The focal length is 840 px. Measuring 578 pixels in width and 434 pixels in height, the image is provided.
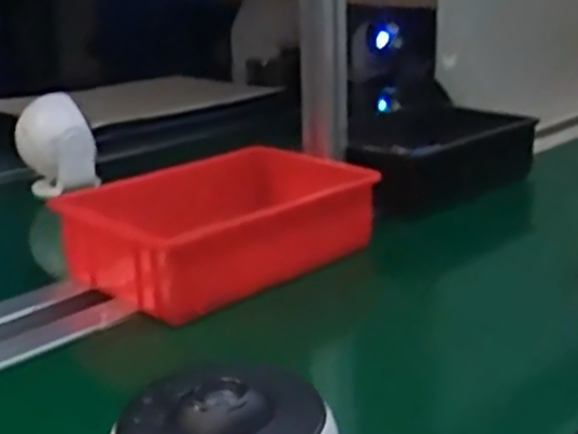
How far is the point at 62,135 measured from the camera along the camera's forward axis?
3.674 ft

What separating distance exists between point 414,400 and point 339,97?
0.418 meters

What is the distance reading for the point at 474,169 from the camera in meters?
1.006

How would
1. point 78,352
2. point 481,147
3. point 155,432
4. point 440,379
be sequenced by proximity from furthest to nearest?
point 440,379 > point 481,147 > point 78,352 > point 155,432

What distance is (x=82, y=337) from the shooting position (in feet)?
2.494

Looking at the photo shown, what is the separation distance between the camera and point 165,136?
145.6 cm

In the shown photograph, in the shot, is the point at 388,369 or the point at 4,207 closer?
the point at 388,369

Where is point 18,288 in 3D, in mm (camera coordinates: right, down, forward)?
(-398, 104, 1260)

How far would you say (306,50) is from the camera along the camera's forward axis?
104.2cm

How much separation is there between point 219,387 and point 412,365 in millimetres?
683

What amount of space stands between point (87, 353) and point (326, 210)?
0.859ft

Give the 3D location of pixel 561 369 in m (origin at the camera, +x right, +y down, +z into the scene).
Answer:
(0.339, 0.190, 1.034)

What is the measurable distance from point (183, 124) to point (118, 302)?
0.690 metres

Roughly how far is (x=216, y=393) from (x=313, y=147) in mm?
659

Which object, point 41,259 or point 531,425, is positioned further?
point 41,259

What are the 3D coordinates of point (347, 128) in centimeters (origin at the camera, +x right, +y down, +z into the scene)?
(6.9, -10.5, 99.0)

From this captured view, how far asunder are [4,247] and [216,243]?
595 mm

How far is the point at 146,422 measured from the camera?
0.424m

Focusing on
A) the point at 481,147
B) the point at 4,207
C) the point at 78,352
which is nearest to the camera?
the point at 78,352

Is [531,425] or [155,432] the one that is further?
[531,425]

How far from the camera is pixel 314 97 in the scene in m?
1.053

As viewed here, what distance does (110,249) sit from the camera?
0.817 meters

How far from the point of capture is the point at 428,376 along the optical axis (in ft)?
3.558
